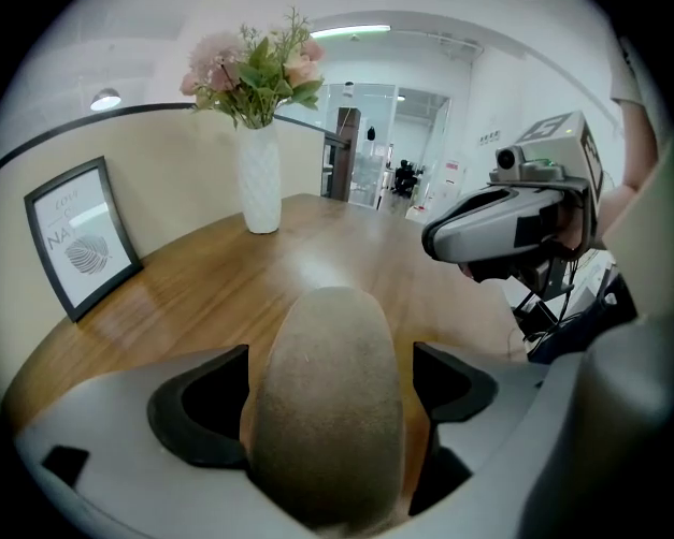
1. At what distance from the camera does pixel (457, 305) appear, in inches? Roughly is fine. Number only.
7
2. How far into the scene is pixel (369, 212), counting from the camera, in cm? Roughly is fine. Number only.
46
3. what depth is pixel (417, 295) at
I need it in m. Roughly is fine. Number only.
0.20
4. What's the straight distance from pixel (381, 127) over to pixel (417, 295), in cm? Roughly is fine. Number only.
327
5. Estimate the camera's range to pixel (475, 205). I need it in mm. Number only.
107
